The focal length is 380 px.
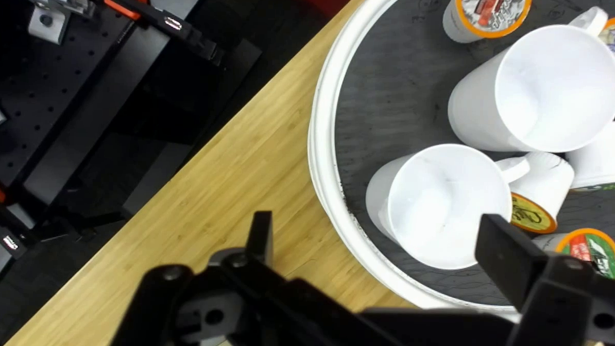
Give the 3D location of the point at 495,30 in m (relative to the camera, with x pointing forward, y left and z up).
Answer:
(0.258, -0.127, 0.097)

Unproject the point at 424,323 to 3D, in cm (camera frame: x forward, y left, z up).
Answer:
(9.2, -2.8, -3.7)

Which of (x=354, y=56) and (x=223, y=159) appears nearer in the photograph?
(x=354, y=56)

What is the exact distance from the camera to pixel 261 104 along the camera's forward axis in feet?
1.55

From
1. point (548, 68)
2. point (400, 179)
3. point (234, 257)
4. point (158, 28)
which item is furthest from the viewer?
point (158, 28)

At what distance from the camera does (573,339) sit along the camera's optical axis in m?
0.08

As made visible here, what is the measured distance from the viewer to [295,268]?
1.556 feet

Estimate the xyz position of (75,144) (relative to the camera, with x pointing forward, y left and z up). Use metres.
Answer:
(0.431, 0.264, 0.032)

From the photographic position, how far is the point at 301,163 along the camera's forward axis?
473 millimetres

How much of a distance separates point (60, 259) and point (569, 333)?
1.42 metres

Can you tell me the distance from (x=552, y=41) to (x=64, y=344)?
0.59 m

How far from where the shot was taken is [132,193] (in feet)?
3.52

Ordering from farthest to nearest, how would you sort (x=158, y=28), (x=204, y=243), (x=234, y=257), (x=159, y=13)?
(x=204, y=243)
(x=158, y=28)
(x=159, y=13)
(x=234, y=257)

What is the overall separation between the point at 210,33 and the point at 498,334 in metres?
1.23

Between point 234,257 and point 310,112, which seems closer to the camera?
point 234,257

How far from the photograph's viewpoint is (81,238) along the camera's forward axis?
502 millimetres

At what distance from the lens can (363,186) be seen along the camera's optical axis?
301 mm

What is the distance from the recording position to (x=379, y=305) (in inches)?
18.80

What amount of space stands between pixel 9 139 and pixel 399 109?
1.385ft

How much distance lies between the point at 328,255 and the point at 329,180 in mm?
206

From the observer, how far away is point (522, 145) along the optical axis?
22.6 cm

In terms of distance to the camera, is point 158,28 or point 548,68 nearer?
point 548,68

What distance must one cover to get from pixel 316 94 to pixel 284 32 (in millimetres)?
942
